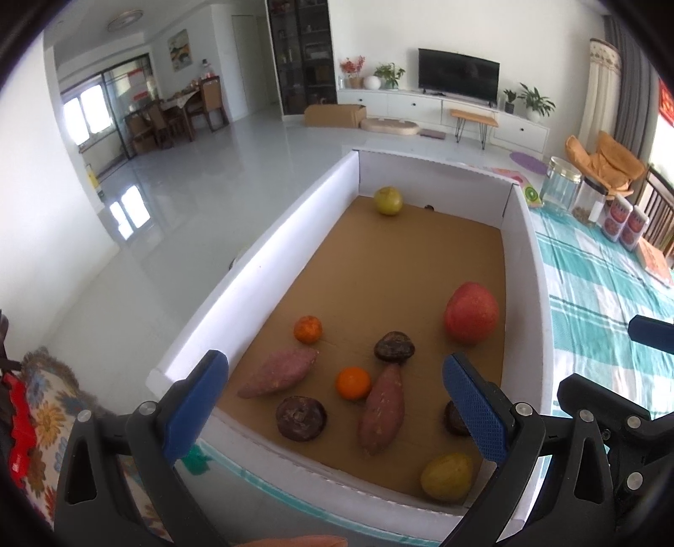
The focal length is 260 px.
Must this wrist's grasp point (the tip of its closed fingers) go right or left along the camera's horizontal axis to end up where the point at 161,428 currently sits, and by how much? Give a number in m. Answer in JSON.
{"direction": "left", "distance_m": 0.049}

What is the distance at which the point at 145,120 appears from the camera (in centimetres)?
298.1

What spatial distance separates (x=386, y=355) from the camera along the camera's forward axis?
25.9 cm

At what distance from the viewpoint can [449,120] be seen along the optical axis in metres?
2.133

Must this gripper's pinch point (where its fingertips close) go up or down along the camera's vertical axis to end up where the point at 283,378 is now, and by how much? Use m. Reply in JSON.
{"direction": "down", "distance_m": 0.062}

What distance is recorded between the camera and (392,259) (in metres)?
0.372

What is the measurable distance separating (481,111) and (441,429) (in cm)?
283.8

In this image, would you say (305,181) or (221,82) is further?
(221,82)

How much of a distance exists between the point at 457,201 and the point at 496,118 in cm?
250.3

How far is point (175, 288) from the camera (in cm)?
120.9

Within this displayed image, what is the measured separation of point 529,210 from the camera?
0.456 meters

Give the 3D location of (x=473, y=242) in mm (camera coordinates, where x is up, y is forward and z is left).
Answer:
(61, 387, -234)

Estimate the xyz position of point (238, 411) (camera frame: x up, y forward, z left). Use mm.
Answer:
(-142, 239, 102)

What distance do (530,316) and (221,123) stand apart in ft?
14.738

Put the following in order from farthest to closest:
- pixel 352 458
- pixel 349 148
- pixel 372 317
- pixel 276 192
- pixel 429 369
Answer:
1. pixel 349 148
2. pixel 276 192
3. pixel 372 317
4. pixel 429 369
5. pixel 352 458

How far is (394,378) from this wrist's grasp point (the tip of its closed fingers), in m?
0.134

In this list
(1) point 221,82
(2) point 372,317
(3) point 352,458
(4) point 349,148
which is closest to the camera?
(3) point 352,458

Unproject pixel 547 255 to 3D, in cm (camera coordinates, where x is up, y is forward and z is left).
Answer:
(4.4, 36.5, -40.2)

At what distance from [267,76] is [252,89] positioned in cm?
43.4

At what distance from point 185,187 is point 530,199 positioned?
2.443 m

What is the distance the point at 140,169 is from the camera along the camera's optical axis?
272.1 cm

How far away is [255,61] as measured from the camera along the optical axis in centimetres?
303.6

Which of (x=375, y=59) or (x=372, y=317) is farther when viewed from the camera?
(x=375, y=59)

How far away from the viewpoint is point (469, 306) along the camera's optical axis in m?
0.242

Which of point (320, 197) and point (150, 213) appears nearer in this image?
point (320, 197)

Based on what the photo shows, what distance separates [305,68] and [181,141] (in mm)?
2297

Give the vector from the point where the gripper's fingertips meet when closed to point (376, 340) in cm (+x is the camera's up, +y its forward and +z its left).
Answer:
(-3.6, 15.9, -4.9)
